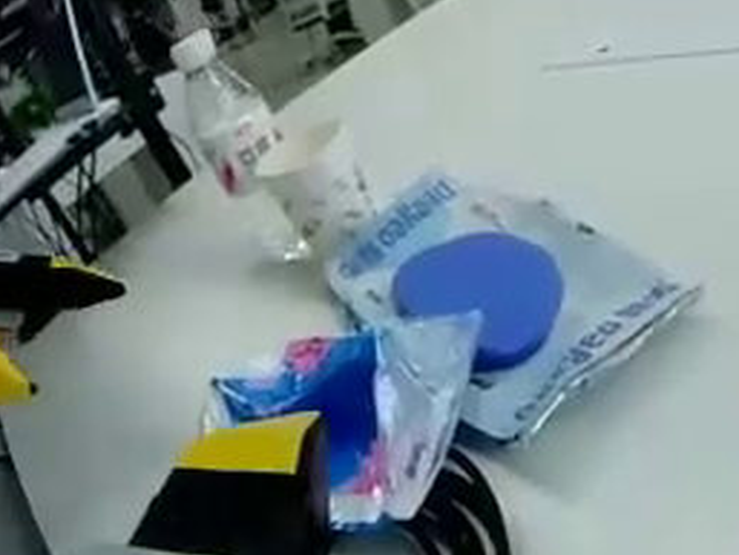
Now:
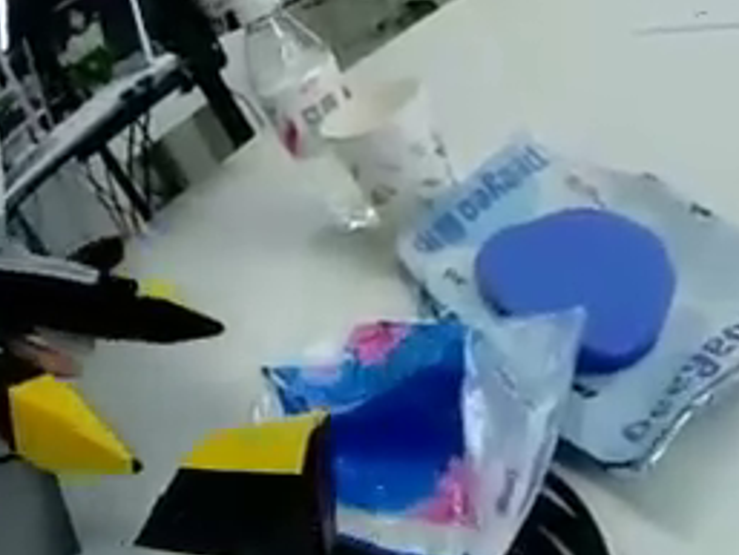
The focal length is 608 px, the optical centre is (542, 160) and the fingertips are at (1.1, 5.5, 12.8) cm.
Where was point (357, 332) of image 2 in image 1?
[292, 347]
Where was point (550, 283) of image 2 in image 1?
[455, 296]
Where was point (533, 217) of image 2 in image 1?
[443, 240]
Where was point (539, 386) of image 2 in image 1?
[440, 375]
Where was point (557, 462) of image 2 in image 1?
[458, 441]
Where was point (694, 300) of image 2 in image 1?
[577, 304]
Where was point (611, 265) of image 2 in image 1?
[507, 279]
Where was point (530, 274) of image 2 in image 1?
[438, 289]
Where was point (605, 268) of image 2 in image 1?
[502, 281]
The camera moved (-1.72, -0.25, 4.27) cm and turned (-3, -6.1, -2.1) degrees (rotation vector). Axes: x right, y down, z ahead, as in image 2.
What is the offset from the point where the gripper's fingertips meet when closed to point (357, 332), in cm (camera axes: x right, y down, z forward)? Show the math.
In image 1: (292, 347)
Lens distortion: too large to triangulate
Depth ≈ 27.4 cm
Right of the camera ≈ -8.9 cm
Down from the camera ≈ 8.2 cm
From the fingertips = (right, down, depth) − fingertips = (-8.9, 8.2, 27.4) − (1.1, 5.5, 12.8) = (-10.0, 2.7, 14.6) cm
Between the fingers? no
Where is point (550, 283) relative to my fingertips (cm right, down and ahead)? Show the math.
In image 1: (455, 296)
Lens distortion: too large to triangulate
Depth ≈ 26.5 cm
Right of the camera = (x − centre x) × depth ÷ focal length = (550 − 542) × 26.5 ÷ 608 = 0.3 cm
Down from the camera = (y − centre y) × depth ÷ focal length = (283 − 160) × 26.5 ÷ 608 = 5.4 cm
From the fingertips = (right, down, depth) − fingertips = (0.3, 5.4, 26.5) − (1.1, 5.5, 12.8) = (-0.8, -0.1, 13.7) cm
Between the fingers? no
